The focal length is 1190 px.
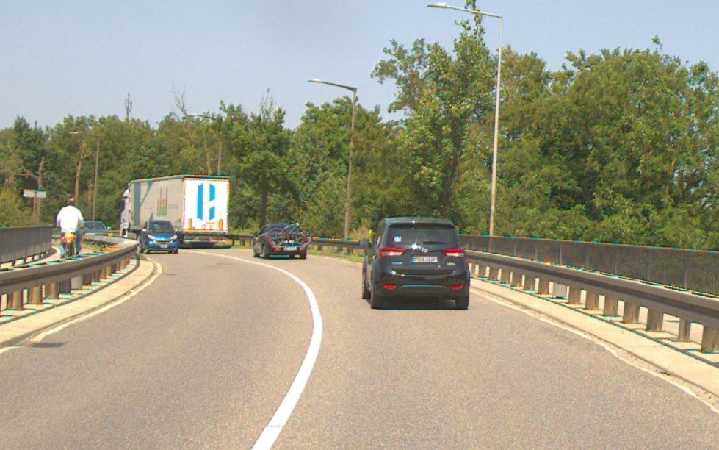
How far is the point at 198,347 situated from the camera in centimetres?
1496

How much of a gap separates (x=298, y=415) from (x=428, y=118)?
4010 cm

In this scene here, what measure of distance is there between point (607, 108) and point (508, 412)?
33.5 m

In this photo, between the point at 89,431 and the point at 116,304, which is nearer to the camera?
the point at 89,431

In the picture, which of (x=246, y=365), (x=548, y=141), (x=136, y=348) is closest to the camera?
(x=246, y=365)

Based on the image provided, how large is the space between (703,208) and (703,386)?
3518cm

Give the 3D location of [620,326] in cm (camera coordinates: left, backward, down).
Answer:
(-373, -1674, 139)

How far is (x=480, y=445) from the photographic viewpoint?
26.7 ft

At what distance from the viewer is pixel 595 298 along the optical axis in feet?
65.7

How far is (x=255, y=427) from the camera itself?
356 inches

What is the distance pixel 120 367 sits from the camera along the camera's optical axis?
12959mm

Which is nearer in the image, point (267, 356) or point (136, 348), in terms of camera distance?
point (267, 356)

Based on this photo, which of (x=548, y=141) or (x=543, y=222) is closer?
(x=543, y=222)

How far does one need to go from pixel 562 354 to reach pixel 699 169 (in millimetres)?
35134

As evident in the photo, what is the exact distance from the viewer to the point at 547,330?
1699 cm

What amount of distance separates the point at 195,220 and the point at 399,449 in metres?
60.2

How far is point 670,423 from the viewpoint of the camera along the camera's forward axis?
9.04 meters

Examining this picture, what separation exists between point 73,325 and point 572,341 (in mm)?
7291

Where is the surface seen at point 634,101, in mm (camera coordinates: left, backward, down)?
(-9994, -42457, -4296)

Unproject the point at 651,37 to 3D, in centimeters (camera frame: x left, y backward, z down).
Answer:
(-1091, -4346, -668)

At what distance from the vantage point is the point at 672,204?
4143 cm

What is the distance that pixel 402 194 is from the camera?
2158 inches

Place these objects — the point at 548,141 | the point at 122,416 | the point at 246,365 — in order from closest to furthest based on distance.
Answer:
1. the point at 122,416
2. the point at 246,365
3. the point at 548,141
